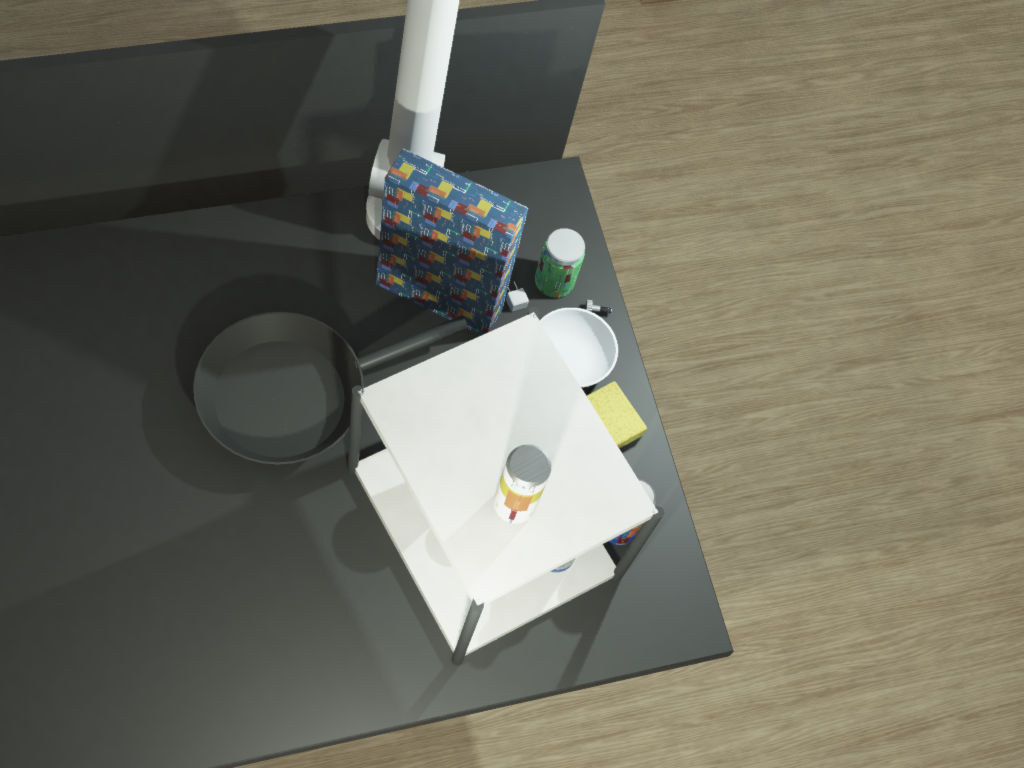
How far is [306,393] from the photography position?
203.9 cm

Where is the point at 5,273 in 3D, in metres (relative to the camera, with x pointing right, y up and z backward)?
(-0.747, 0.163, -2.064)

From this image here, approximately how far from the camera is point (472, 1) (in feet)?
11.277

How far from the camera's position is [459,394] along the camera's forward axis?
1782mm

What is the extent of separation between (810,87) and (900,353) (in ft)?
2.425

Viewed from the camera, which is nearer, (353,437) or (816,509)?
(353,437)

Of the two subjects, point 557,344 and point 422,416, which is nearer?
point 422,416

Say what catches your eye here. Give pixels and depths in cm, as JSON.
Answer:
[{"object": "can", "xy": [522, 483], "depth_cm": 159.9}, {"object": "sponge", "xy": [617, 415], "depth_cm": 205.5}]

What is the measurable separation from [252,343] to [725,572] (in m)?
1.252

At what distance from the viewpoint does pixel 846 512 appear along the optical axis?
298.0cm

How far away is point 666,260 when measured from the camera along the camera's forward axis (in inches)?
125.63

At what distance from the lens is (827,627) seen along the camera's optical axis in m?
2.865

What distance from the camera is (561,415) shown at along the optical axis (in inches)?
70.38

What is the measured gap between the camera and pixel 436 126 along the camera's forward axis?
6.514 ft

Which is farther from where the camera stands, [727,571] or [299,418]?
[727,571]

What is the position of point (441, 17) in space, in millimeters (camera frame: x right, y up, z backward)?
(-91, 473, -1806)

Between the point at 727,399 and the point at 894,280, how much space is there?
1.749 feet

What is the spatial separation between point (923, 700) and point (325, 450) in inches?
58.89
